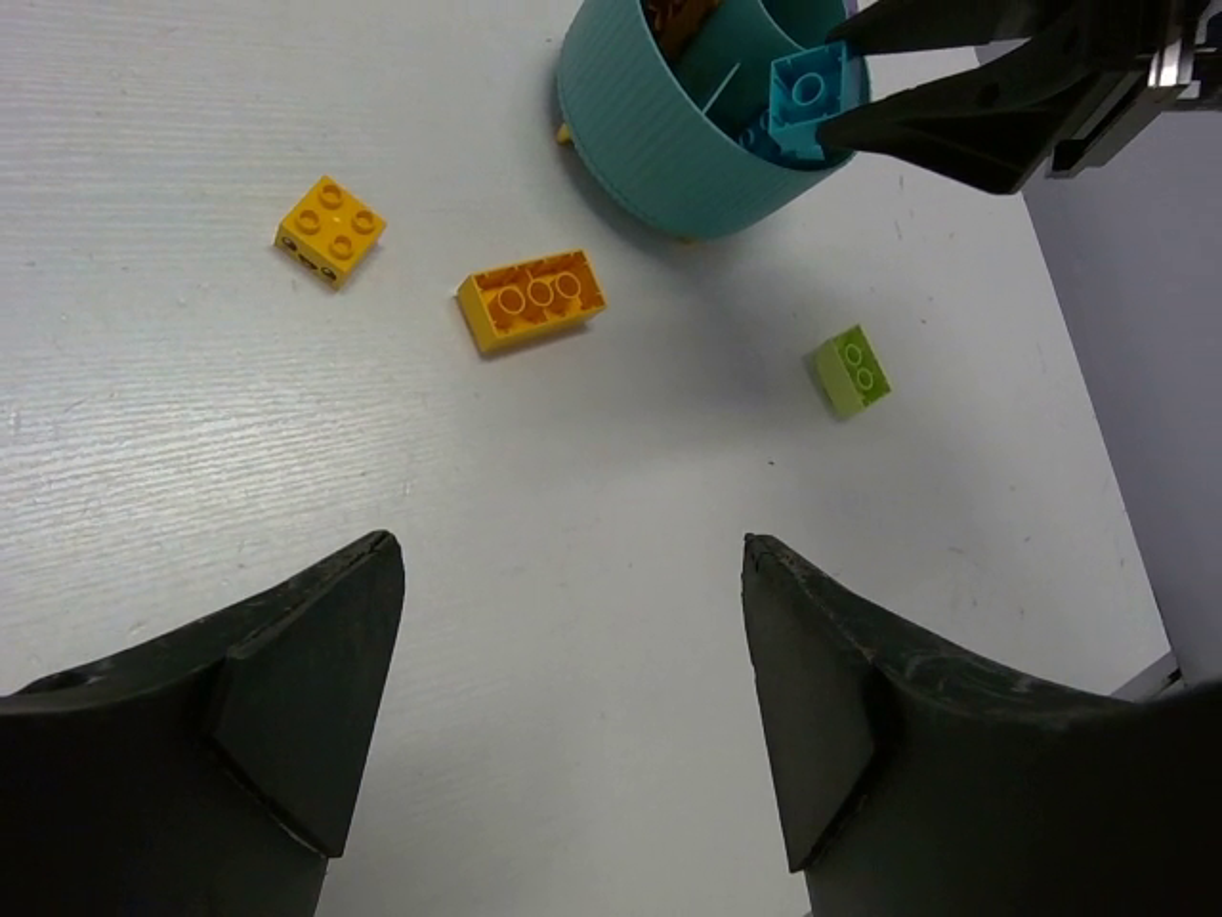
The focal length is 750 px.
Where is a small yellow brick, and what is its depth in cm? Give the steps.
Position in the image: (329, 230)
Opposite edges: (303, 264), (355, 198)
Apparent size = √((355 − 303)² + (264 − 198)²) = 84 px
Actual size ≈ 3.5 cm
Distance from the camera = focal length × actual size / apparent size = 750 × 3.5 / 84 = 31.2 cm
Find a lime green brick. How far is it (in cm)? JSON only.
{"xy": [846, 367], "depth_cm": 45.3}
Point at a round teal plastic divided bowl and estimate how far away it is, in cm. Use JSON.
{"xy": [646, 142], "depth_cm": 34.5}
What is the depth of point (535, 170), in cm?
38.8
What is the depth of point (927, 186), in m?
0.566
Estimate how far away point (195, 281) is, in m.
0.296
